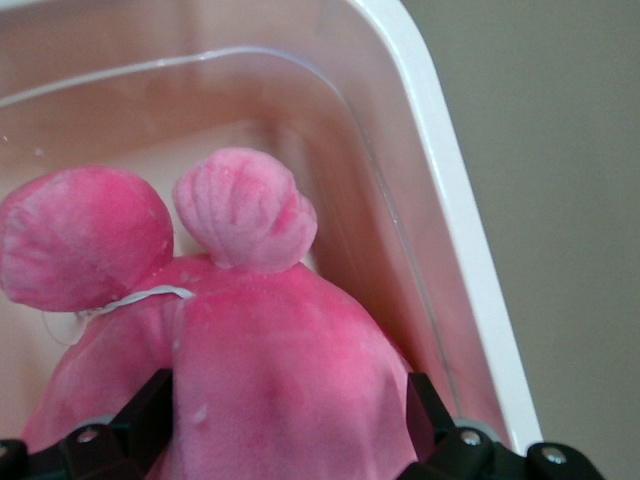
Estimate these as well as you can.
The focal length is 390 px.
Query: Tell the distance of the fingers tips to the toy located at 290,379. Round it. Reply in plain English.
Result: From the end effector fingertips to the toy located at 290,379 it is 1 in.
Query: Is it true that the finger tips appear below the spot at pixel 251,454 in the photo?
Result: No.
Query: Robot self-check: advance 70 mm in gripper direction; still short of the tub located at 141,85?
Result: No
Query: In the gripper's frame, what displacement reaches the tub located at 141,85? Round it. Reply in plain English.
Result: The TCP reaches the tub located at 141,85 after a tool-frame translation of 3 in to the left, 5 in up and 1 in forward.
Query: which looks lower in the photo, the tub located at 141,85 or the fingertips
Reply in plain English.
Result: The fingertips are lower in the photo.
